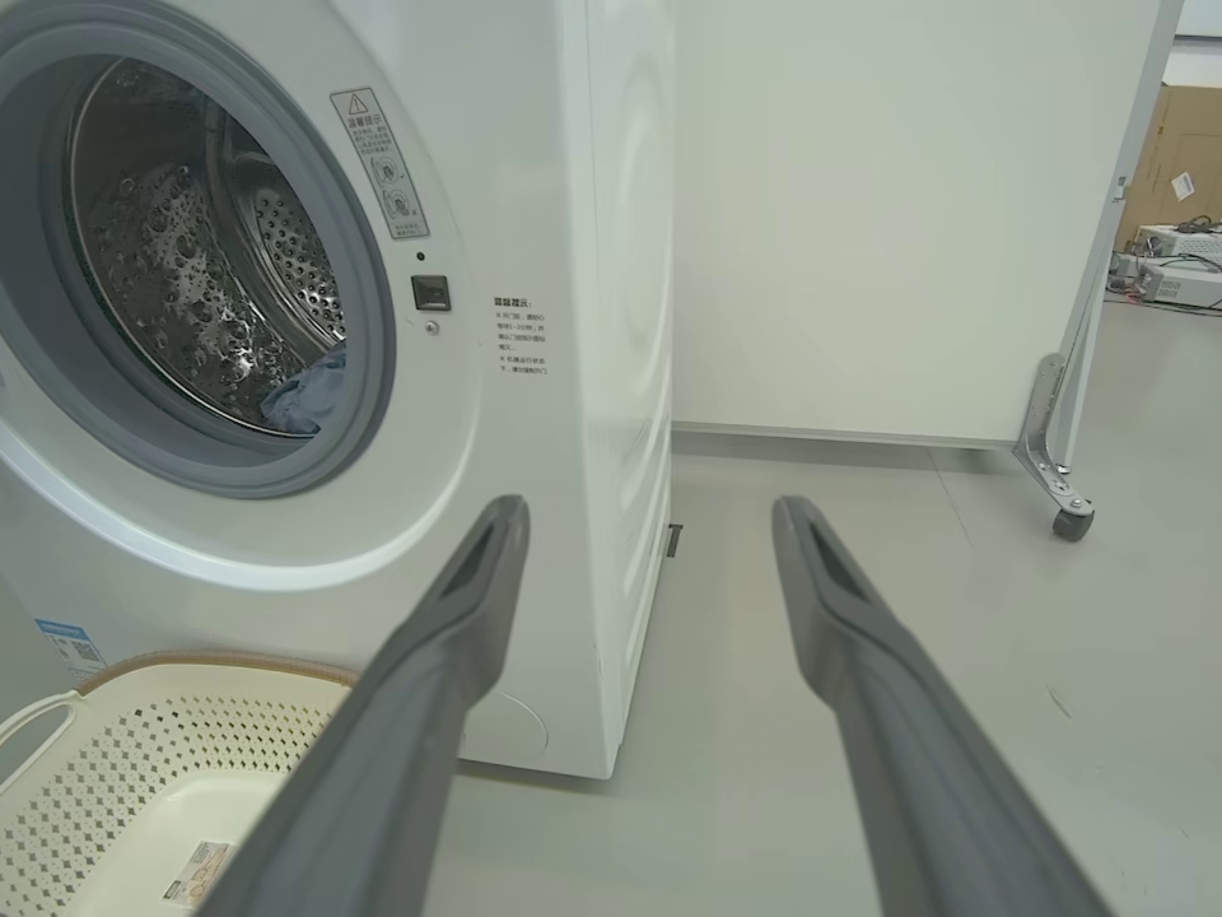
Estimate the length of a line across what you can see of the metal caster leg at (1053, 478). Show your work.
Real size ≈ 23.7 cm
Endpoints: (1035, 381), (1064, 538)
Size in the image = √((1064 − 1035)² + (538 − 381)²) = 160 px
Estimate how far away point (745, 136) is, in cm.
85.2
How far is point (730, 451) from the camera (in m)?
1.091
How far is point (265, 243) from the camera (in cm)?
67.9
